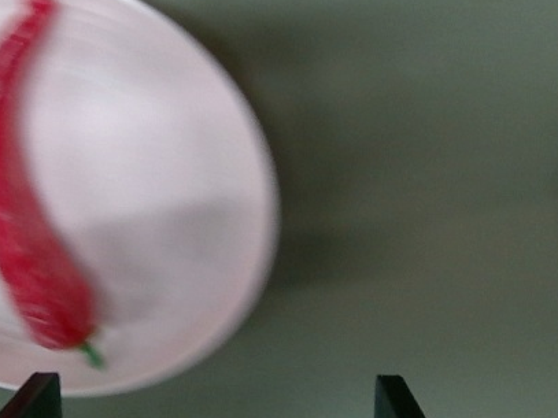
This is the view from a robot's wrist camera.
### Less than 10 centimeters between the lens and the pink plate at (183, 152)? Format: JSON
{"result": false}

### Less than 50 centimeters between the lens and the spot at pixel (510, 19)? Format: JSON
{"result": true}

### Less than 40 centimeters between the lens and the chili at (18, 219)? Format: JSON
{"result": true}

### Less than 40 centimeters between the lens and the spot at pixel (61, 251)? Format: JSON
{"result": true}

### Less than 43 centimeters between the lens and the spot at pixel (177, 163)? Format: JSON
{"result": true}

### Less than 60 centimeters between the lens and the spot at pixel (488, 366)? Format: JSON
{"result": true}

